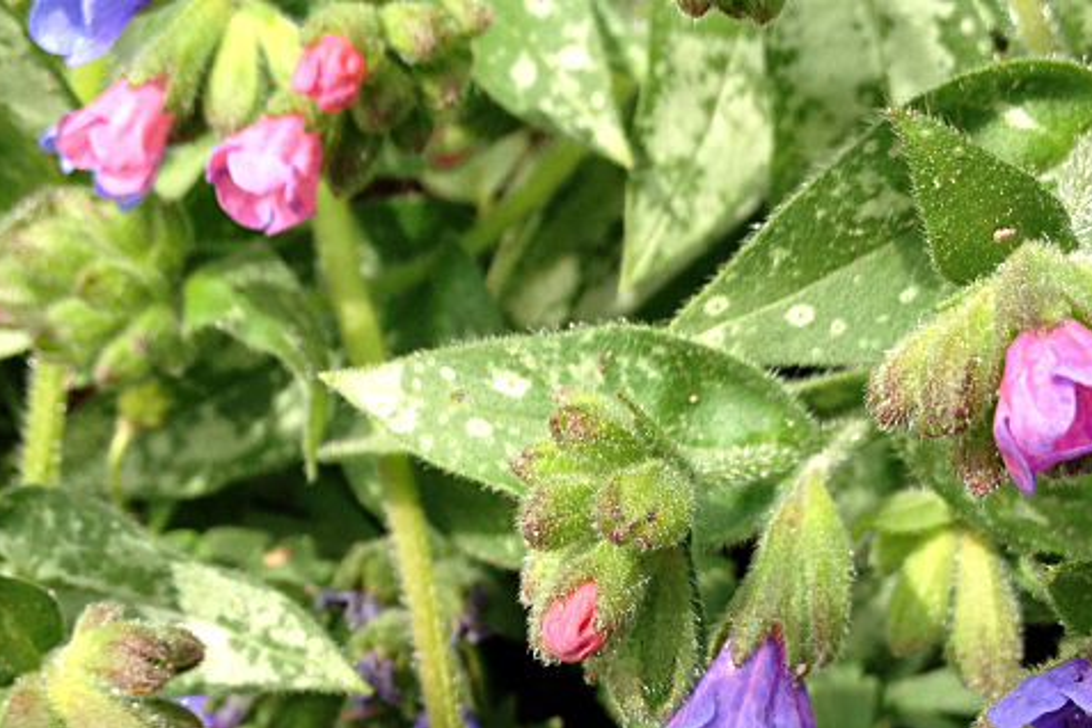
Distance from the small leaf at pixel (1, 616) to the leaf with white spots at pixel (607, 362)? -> 0.056 meters.
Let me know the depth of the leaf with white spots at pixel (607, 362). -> 0.198 meters.
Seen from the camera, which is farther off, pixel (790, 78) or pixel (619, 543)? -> Pixel (790, 78).
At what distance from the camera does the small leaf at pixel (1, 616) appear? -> 0.202 meters.
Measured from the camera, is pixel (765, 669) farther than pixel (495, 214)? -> No.
